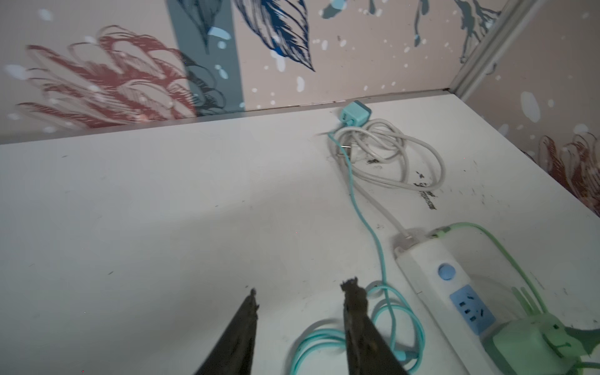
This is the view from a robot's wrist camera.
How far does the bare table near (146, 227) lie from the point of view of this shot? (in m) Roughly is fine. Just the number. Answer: 0.24
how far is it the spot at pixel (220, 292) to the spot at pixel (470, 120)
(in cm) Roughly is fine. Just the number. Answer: 57
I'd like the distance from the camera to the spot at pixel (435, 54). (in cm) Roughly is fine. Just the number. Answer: 48
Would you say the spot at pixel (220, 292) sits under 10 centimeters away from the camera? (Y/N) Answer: N
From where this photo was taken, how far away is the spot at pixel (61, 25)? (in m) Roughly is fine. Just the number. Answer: 0.25
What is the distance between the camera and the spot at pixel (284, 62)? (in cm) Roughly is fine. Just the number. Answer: 38
